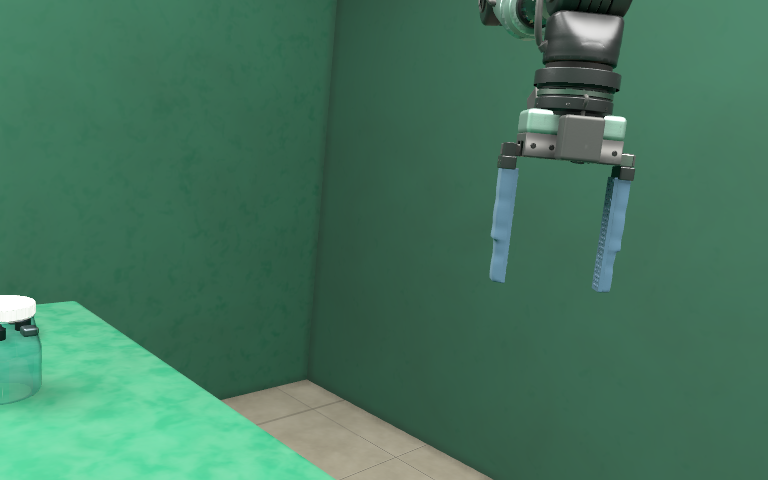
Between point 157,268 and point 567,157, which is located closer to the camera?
point 567,157

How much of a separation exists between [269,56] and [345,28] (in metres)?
0.378

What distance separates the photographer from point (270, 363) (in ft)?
9.192

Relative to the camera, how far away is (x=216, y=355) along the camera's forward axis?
2595 millimetres

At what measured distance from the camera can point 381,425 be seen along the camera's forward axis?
100.53 inches

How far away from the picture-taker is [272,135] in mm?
2604

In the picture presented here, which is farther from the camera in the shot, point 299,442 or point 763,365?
point 299,442

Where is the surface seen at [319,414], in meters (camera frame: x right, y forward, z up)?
(-0.271, 2.601, -0.734)

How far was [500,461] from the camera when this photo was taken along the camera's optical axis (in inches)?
85.93

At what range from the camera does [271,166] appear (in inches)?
103.40

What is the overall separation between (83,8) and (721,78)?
6.365 feet

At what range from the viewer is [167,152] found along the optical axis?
229.7cm

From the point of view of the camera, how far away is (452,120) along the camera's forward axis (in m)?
2.282

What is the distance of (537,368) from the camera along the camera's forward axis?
6.767 ft

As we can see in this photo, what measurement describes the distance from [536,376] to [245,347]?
1.276 metres

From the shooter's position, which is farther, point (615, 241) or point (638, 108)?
point (638, 108)

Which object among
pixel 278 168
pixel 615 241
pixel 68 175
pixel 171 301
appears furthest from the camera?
pixel 278 168

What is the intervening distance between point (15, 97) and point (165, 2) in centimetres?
61.1

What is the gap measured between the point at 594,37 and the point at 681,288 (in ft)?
4.711

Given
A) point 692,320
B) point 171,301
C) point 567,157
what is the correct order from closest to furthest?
point 567,157 < point 692,320 < point 171,301

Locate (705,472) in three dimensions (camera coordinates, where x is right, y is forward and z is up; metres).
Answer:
(0.883, 1.697, -0.638)

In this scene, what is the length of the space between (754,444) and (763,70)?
3.158 feet

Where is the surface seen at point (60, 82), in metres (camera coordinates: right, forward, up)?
(-1.050, 2.007, 0.511)
